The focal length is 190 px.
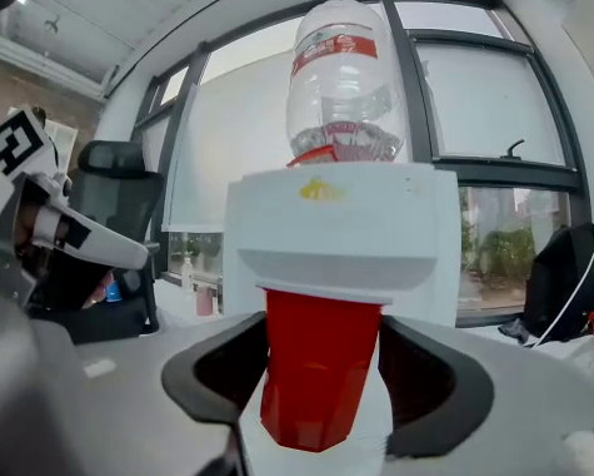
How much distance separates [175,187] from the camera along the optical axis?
132.8 centimetres

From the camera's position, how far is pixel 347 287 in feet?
0.675

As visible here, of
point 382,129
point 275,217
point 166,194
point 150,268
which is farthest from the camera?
point 166,194

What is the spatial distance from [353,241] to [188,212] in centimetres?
135.9

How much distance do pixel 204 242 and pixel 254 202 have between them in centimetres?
111.4

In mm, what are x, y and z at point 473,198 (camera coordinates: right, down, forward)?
(799, -174, 635)

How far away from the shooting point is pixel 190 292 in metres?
1.016

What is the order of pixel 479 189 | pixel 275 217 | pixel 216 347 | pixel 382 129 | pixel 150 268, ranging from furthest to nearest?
pixel 479 189 > pixel 150 268 > pixel 382 129 > pixel 275 217 > pixel 216 347

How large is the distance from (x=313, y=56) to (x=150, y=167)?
6.469 feet

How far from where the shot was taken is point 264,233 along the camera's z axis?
0.231 meters

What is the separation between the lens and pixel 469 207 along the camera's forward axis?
64.6 cm

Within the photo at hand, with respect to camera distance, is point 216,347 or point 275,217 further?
point 275,217

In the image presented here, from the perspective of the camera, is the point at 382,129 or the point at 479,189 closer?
the point at 382,129

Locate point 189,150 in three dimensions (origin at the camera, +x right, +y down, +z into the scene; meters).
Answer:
(-0.822, -0.636, 1.271)

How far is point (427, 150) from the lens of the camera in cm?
60.5

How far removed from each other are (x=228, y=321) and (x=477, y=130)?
1.056 metres

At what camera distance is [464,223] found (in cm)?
66.2

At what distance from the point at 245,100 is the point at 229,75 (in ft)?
1.274

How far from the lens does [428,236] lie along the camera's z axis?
161 mm

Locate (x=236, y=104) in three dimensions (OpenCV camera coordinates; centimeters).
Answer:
(-42.4, -87.8, 109.0)

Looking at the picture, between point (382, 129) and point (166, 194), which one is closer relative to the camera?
point (382, 129)

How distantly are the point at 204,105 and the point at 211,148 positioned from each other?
17.57 inches

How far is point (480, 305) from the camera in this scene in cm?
63.1
